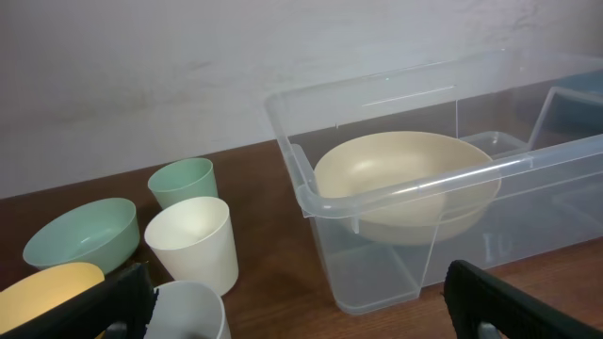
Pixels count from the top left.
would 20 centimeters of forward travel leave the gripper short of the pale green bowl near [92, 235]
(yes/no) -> yes
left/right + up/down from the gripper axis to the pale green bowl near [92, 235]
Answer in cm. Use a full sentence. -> Move the gripper 28.6 centimeters to the left and 19.1 centimeters down.
